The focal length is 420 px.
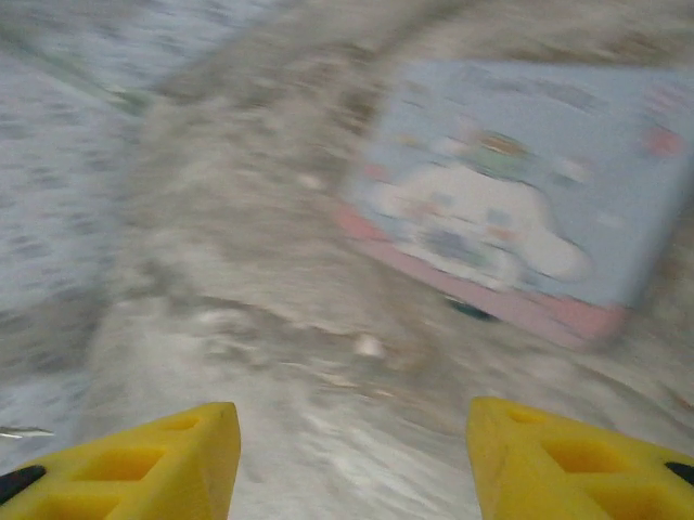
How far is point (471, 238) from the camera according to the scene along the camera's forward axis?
0.730ft

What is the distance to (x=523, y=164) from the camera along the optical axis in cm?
21.3

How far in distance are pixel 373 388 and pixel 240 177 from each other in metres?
0.30

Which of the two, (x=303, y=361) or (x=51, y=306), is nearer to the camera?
(x=303, y=361)

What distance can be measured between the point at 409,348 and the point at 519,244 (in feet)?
0.44

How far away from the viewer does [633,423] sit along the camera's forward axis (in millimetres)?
221

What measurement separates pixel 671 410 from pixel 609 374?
30mm

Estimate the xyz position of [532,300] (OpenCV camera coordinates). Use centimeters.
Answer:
(8.6, 1.9, 19.6)

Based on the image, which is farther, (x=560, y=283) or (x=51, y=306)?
(x=51, y=306)

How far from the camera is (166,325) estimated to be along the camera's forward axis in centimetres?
52.9

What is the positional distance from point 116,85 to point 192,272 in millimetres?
463

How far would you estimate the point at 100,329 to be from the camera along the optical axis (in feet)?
2.12

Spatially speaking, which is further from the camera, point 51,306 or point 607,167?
point 51,306

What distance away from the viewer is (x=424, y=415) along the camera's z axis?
29.4 cm

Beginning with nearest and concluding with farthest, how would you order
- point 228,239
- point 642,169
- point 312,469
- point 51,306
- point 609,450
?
point 609,450 → point 642,169 → point 312,469 → point 228,239 → point 51,306

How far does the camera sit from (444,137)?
0.25m

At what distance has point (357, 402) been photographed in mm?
330

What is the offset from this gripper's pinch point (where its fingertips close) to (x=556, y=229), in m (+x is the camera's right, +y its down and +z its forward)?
(0.096, -0.050, 0.103)

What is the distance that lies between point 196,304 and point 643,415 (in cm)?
43.5

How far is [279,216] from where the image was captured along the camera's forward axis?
17.40 inches

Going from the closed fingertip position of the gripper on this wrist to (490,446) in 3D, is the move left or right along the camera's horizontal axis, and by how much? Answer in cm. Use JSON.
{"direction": "right", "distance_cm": 2.6}

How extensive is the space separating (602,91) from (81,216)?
0.78 meters

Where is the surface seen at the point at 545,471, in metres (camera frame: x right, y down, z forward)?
(0.029, 0.031, 0.062)

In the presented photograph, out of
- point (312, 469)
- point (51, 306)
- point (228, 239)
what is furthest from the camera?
point (51, 306)

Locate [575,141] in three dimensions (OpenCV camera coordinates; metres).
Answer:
(0.108, -0.057, 0.199)

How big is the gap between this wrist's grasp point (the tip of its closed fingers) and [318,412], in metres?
0.28

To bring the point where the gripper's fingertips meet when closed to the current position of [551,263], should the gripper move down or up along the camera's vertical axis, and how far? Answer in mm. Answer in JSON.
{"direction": "up", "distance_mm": 34}
